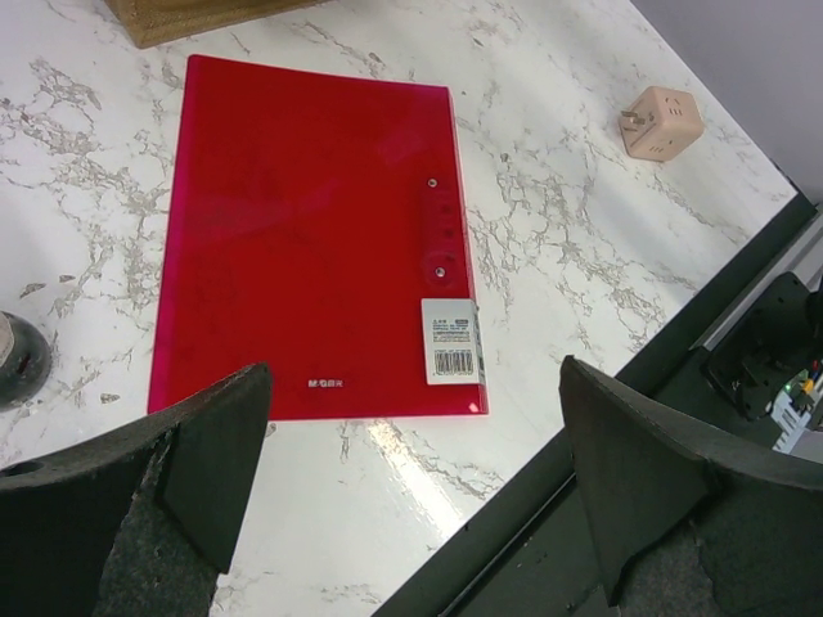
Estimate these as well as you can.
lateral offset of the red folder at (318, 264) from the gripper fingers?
Just about 7.7 centimeters left.
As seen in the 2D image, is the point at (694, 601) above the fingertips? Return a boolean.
False.
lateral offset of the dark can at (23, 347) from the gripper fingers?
Just about 22.7 centimeters left.
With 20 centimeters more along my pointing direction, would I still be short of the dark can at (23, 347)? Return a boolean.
false
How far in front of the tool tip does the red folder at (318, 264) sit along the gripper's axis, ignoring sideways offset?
Still 20.2 centimeters.
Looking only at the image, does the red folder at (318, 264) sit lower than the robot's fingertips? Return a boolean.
False.
